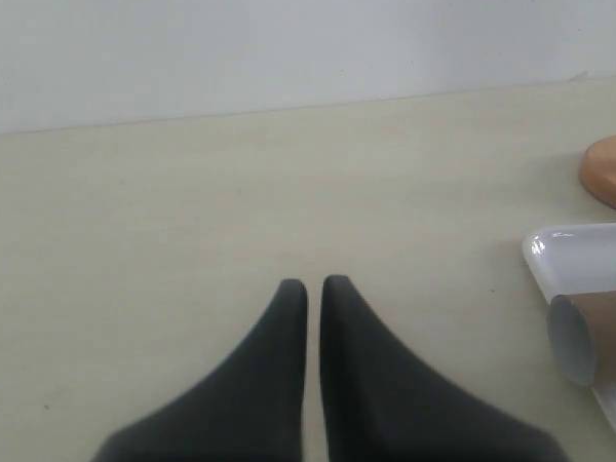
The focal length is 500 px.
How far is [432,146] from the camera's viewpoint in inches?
21.78

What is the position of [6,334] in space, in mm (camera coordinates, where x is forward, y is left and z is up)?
(383, 222, -75)

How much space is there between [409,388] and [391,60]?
62.2 cm

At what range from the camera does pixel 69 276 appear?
0.43 metres

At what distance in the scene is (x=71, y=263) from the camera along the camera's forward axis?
0.44 meters

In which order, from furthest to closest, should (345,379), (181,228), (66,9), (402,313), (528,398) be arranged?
(66,9) > (181,228) > (402,313) > (528,398) > (345,379)

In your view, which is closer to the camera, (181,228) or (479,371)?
(479,371)

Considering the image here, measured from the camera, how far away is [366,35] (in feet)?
2.02

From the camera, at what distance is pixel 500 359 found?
1.060ft

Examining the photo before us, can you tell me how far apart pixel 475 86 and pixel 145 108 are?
0.44 metres

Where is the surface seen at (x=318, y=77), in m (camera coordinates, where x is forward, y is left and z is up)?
(0.646, -0.014, 0.199)

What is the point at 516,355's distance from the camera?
0.33 m

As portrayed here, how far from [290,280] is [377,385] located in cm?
32.7

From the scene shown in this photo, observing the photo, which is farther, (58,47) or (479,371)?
(58,47)

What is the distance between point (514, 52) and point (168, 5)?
1.421ft

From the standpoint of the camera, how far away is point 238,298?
0.39 m

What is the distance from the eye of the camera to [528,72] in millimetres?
654

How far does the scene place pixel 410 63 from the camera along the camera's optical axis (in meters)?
0.64

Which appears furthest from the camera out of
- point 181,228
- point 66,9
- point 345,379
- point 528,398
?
point 66,9

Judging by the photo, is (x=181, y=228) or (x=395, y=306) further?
(x=181, y=228)

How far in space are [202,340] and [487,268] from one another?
21.8cm

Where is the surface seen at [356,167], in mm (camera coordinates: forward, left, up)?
(531, -52, 67)

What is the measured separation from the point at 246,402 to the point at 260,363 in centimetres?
1.2
